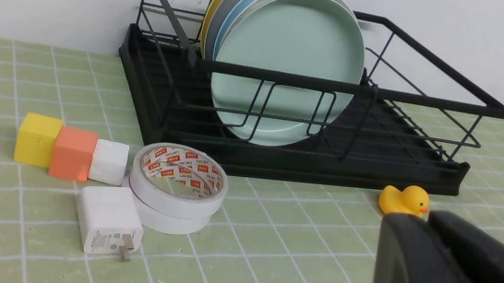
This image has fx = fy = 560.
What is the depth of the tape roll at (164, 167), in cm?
52.5
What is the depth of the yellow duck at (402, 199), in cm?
59.5
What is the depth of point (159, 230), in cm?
50.4
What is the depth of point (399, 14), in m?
0.918
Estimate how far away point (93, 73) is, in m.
0.745
